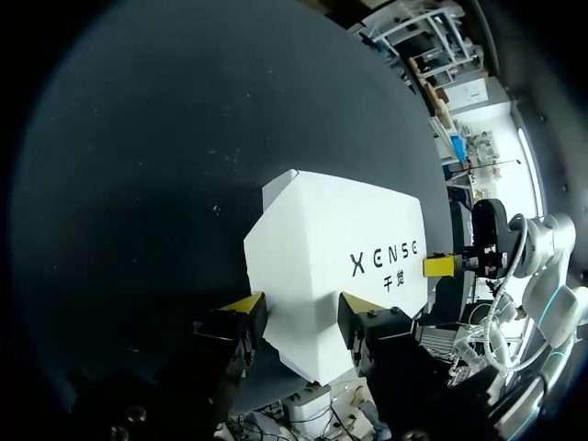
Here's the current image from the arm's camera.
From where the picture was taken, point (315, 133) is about 181 mm away.
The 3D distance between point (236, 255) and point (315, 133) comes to 140 mm.
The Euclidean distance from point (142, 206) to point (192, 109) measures 81 mm.
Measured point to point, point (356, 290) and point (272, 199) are 90 mm apart.
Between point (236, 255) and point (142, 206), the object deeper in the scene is point (236, 255).
